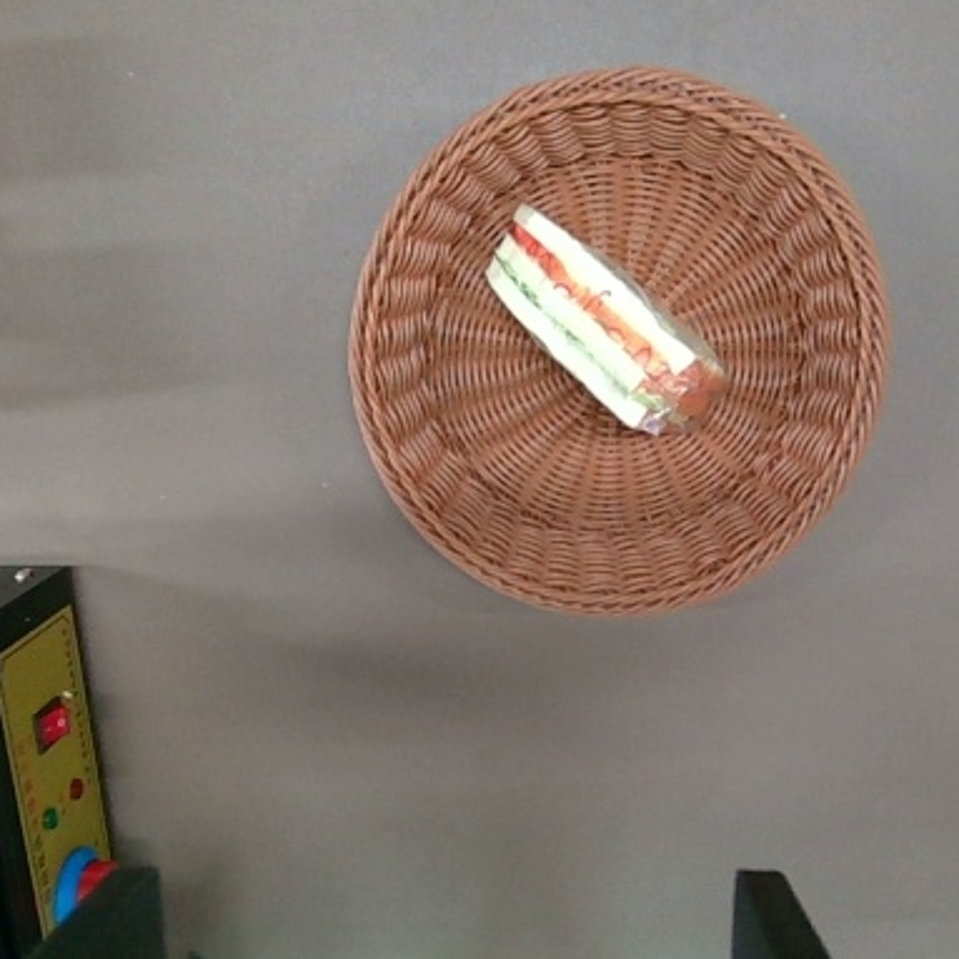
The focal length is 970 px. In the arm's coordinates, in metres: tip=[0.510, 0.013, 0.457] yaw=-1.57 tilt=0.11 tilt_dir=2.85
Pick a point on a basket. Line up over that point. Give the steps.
Basket: pixel (469, 436)
Going straight down, the gripper lands at: (526, 464)
Gap right in the picture ≈ -0.035 m
Gap up in the picture ≈ 0.017 m
Picture right, in the arm's axes = (cos(yaw), sin(yaw)) = (cos(-1.57), sin(-1.57)) = (0.001, -1.000)
Picture up, in the arm's axes = (-sin(yaw), cos(yaw)) = (1.000, 0.001)
Move = gap right * picture right + gap up * picture up = -0.035 * (0.001, -1.000) + 0.017 * (1.000, 0.001) = (0.017, 0.035) m
New position = tip + move = (0.510, 0.013) + (0.017, 0.035) = (0.527, 0.048) m
Length of the move = sqrt(0.017^2 + 0.035^2) = 0.039 m
Already lined up (within 0.02 m)? 0.039 >= 0.02, so no
